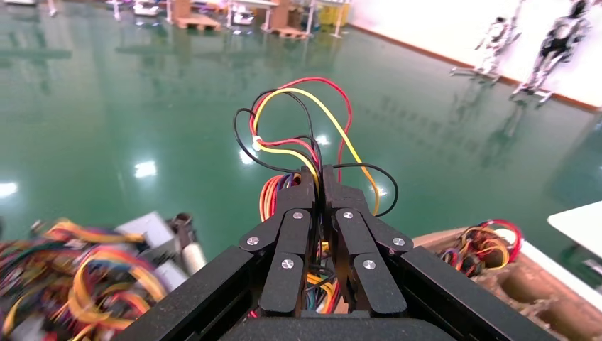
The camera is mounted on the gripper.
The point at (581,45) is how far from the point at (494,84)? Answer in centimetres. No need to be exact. About 127 cm
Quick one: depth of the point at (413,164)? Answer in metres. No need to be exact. About 2.84 m
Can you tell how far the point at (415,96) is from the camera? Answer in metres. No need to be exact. About 4.50 m
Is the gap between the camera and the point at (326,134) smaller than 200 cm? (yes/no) No
